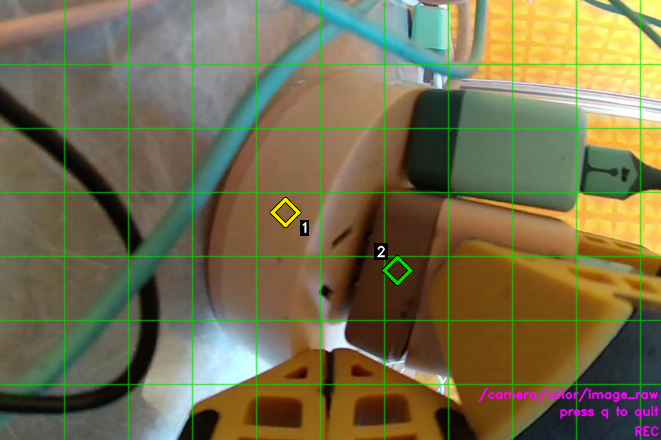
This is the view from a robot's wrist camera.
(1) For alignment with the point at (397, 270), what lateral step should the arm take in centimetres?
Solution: 2.4 to the right
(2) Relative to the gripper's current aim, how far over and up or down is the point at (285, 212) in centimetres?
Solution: 0.0 to the left and 3.7 up
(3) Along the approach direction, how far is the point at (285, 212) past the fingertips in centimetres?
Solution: 0.6
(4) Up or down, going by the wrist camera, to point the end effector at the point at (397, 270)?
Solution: up
